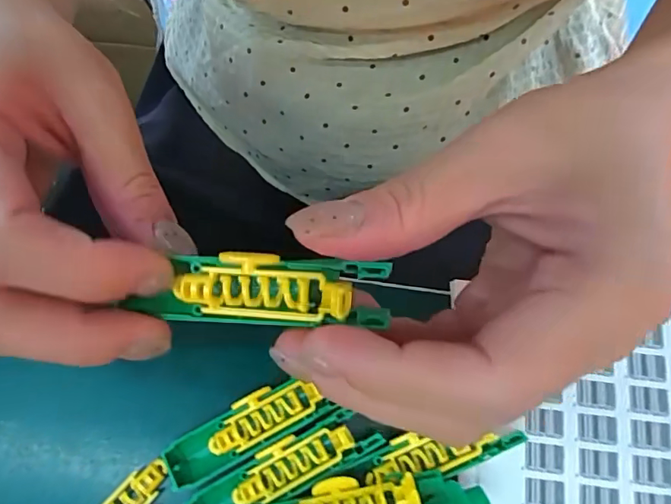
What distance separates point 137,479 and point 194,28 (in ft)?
1.066

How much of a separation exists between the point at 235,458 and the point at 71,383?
7.9 centimetres

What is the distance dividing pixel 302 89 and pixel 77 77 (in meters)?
0.182

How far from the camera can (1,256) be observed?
0.328ft

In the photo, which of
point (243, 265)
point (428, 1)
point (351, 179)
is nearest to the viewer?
point (243, 265)

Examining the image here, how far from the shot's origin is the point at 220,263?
129mm

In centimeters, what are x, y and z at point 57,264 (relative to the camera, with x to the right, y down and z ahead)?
(-6.5, 0.3, 10.6)

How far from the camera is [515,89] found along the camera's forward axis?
1.022ft

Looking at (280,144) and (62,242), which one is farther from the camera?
(280,144)

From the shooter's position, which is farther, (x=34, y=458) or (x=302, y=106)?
(x=302, y=106)

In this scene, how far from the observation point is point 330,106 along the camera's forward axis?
303 mm

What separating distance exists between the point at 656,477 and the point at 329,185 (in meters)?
0.241

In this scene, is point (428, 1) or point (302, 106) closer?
point (428, 1)

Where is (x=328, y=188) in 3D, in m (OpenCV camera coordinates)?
(-0.007, -0.046, 0.352)

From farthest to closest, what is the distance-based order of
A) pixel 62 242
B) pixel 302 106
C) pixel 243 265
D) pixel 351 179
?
pixel 351 179 → pixel 302 106 → pixel 243 265 → pixel 62 242

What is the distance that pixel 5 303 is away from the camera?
0.109m

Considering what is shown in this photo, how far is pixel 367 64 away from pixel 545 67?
0.114 m

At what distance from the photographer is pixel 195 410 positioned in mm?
191

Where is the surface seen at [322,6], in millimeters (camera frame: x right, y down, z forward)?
(-9, -132, 261)

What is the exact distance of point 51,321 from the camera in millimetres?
114

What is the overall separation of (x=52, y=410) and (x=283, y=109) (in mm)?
218

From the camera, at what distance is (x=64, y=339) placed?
0.380 feet

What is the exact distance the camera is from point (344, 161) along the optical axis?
0.325 metres
